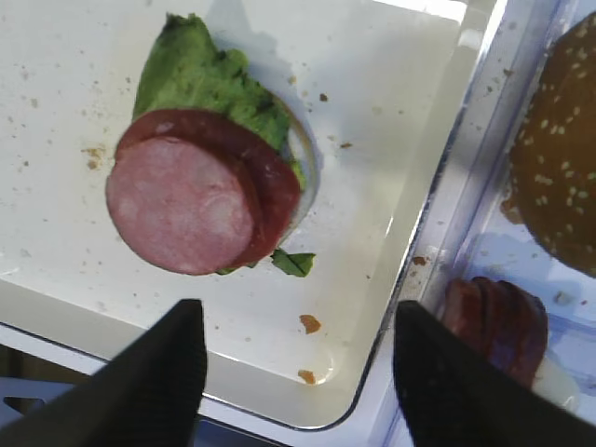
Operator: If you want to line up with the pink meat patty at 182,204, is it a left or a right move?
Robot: Should be left.
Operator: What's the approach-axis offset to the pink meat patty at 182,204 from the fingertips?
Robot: Roughly 7.8 centimetres ahead of the tips.
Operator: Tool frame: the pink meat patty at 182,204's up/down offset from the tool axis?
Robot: Shift 0.7 centimetres up to line up.
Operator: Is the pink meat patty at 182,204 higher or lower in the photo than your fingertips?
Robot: In the photo, the pink meat patty at 182,204 appears higher than the fingertips.
